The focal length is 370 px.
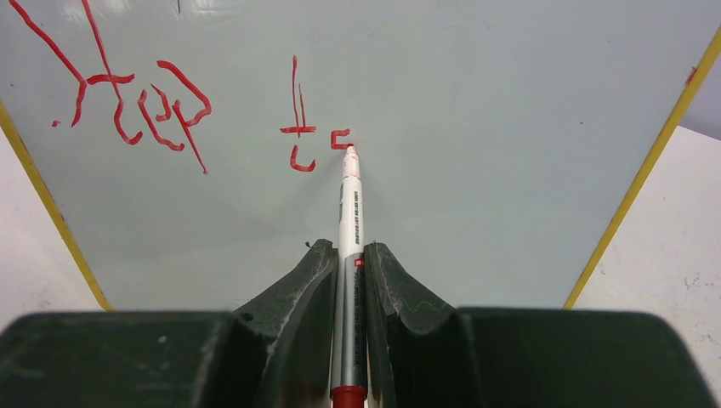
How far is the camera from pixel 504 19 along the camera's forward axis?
163mm

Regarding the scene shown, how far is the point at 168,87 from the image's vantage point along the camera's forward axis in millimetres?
178

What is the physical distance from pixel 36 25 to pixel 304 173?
136mm

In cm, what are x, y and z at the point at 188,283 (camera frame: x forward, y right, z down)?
(25.6, -11.8, 5.6)

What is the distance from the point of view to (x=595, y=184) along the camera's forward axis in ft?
0.71

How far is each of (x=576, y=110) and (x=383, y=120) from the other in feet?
0.33

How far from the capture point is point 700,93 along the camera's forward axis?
43.9 centimetres

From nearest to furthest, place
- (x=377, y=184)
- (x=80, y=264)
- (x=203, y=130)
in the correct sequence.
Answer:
(x=203, y=130), (x=377, y=184), (x=80, y=264)

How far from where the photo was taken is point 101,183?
0.21m

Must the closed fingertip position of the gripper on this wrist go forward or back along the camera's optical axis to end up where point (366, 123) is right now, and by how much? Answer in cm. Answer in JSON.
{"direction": "forward", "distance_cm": 4.2}

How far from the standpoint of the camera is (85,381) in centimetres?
2.8

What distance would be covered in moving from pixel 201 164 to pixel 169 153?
0.68 inches

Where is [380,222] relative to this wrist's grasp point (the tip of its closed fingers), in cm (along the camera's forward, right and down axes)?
(7.8, 1.7, -0.7)

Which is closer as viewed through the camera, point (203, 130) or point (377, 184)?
point (203, 130)

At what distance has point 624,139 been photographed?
7.83 inches

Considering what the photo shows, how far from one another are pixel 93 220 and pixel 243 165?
10.5 centimetres

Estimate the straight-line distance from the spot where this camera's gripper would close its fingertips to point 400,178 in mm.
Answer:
74

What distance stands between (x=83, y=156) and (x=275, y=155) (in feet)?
0.34

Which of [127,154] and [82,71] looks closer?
[82,71]

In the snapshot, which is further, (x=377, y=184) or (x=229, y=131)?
(x=377, y=184)

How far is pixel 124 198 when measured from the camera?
0.21 m

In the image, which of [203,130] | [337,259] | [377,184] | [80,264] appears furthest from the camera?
[80,264]

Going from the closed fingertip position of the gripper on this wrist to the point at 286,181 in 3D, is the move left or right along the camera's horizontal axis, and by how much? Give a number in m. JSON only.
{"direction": "left", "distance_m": 0.037}

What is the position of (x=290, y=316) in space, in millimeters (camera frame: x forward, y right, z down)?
(72, -13, 22)

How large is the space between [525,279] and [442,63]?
0.543 feet

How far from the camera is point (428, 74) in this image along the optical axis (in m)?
0.18

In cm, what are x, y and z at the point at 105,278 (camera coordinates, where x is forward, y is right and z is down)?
(25.1, -17.3, 5.1)
